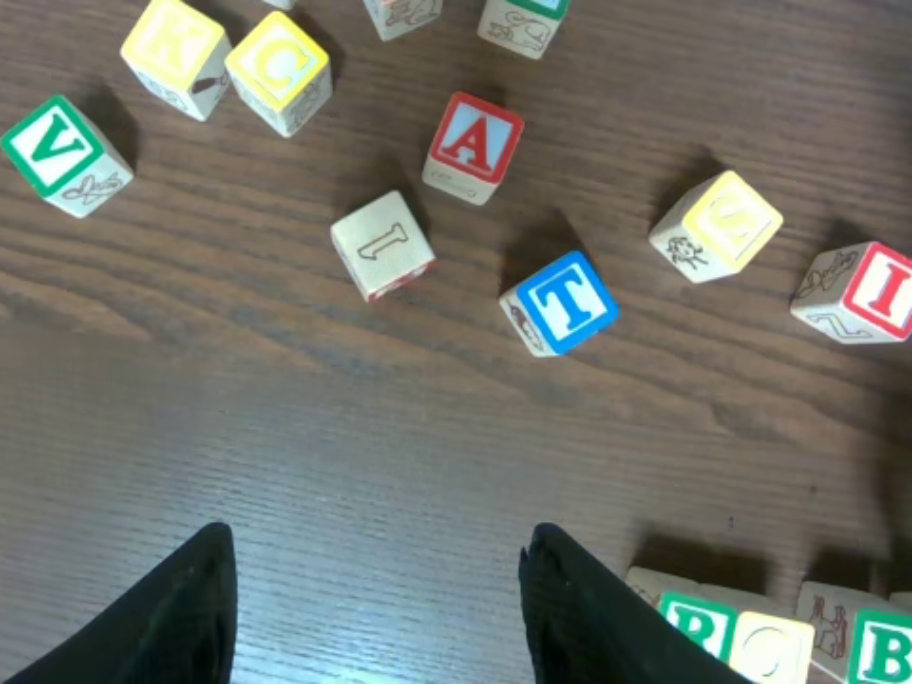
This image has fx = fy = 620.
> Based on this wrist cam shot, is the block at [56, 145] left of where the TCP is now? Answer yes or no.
yes
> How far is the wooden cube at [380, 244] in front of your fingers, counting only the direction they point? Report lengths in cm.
approximately 15.2 centimeters
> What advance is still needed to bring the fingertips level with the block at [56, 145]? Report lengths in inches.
approximately 6.6 inches
